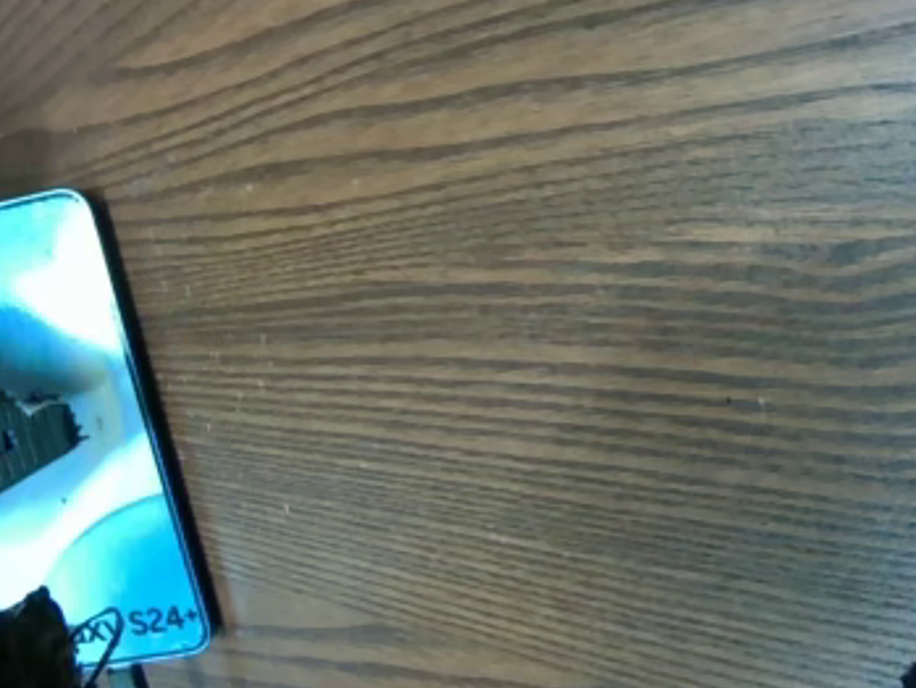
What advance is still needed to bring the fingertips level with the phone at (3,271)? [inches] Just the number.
7.1
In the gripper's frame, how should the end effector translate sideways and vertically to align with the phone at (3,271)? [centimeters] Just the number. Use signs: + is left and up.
[+16.5, -2.3]
